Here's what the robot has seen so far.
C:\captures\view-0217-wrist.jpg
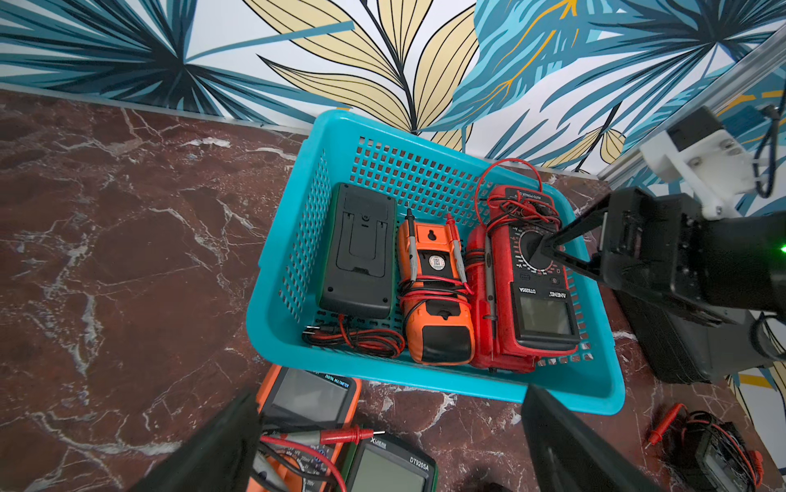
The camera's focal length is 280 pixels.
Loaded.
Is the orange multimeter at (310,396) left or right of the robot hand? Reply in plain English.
Confirmed: left.
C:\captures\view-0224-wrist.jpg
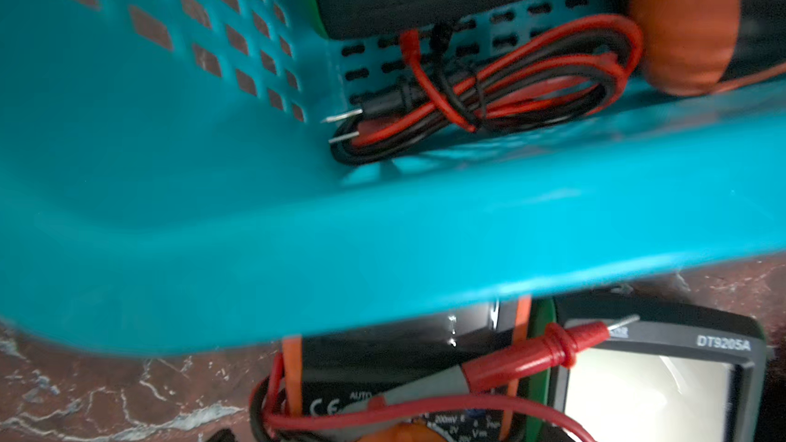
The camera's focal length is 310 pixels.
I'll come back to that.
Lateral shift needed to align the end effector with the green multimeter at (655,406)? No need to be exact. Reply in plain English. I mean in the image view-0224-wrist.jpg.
Just about 101mm right.
